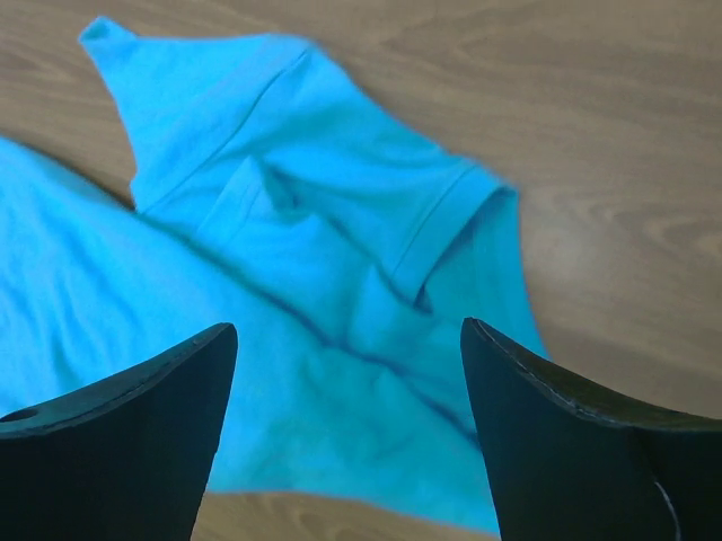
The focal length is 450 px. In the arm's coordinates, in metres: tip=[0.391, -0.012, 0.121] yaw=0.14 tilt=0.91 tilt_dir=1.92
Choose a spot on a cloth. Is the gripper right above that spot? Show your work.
Cloth: at (297, 219)
Where the gripper would land: (396, 312)
Error right in the image ≈ -0.049 m
Error up in the image ≈ 0.048 m
Image right, in the arm's axes = (cos(yaw), sin(yaw)) = (cos(0.14), sin(0.14)) = (0.990, 0.140)
Image up, in the arm's axes = (-sin(yaw), cos(yaw)) = (-0.140, 0.990)
Move = error right · image right + error up · image up = -0.049 · (0.990, 0.140) + 0.048 · (-0.140, 0.990) = (-0.055, 0.041) m
Target = tip + move = (0.391, -0.012) + (-0.055, 0.041) = (0.336, 0.029) m
Distance to move = √((-0.055)² + 0.041²) = 0.069 m
Lined up (within 0.02 m)? 0.069 ≥ 0.02, so no
